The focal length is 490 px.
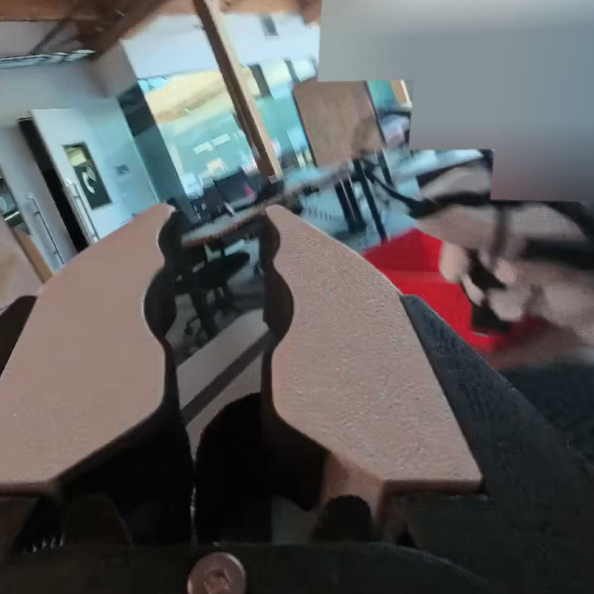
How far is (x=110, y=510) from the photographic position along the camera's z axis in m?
0.059

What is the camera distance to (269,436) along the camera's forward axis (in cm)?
7.8

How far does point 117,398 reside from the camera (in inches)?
2.83

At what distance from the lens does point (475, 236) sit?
29.0 centimetres

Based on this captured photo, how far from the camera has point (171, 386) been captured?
7.5 cm

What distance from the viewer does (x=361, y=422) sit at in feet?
0.245

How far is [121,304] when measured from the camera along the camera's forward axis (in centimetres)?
8.8

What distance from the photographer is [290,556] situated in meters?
0.055

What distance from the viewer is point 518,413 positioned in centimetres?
7.9
